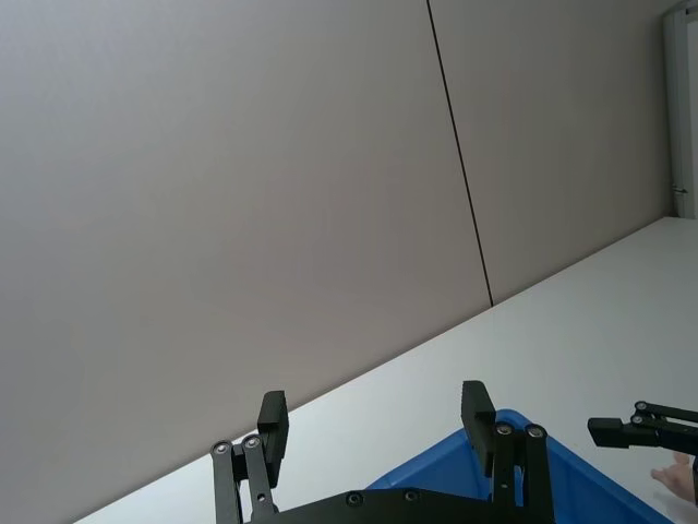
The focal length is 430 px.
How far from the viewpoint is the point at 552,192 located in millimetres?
702

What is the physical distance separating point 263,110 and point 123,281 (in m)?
0.255

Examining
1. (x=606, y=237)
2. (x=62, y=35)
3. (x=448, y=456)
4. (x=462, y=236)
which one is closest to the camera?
(x=448, y=456)

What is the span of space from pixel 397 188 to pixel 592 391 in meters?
0.338

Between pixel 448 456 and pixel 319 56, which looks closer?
pixel 448 456

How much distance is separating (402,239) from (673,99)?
551mm

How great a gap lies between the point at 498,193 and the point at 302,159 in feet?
1.036

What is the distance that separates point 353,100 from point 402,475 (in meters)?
0.431

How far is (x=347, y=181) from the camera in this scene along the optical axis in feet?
1.859

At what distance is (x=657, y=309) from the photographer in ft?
1.835

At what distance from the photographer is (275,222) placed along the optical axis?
0.540m

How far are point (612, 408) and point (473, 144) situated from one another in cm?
38.4

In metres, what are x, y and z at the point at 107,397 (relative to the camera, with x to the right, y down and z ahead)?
(-0.285, 0.167, 0.499)

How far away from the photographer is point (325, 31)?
52.3 centimetres

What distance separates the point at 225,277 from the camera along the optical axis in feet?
1.731

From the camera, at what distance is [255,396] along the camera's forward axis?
1.864ft

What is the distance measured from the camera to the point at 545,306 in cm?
64.1

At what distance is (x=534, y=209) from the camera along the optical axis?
696mm

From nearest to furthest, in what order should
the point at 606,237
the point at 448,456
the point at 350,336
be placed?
the point at 448,456
the point at 350,336
the point at 606,237

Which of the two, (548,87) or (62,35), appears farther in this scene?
(548,87)

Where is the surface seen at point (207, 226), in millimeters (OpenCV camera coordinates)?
(-170, -35, 510)

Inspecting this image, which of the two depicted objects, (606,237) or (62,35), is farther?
(606,237)

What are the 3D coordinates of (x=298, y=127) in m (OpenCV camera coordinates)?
(-0.065, -0.159, 0.531)
